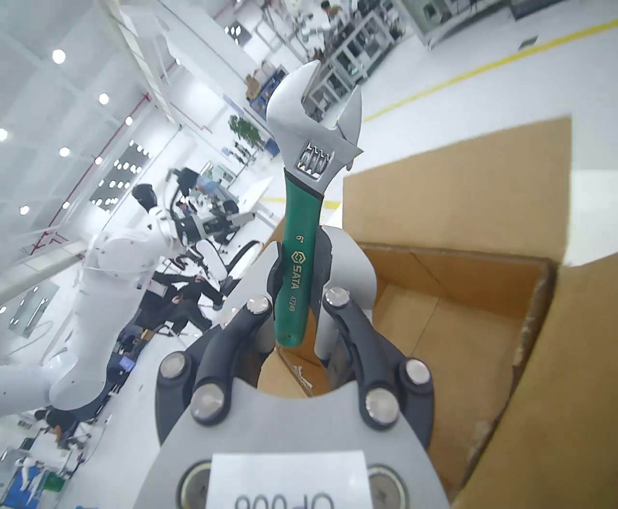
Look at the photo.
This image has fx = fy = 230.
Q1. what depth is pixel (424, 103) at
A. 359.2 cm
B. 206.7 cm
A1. B

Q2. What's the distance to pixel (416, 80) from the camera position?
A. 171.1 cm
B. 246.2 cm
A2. B

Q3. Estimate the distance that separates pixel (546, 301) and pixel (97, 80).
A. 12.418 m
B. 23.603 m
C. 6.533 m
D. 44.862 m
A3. C

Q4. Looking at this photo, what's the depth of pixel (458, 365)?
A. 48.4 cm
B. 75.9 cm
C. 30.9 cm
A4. C

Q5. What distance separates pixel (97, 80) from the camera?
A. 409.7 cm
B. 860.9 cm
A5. A

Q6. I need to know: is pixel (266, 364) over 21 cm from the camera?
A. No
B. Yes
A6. B

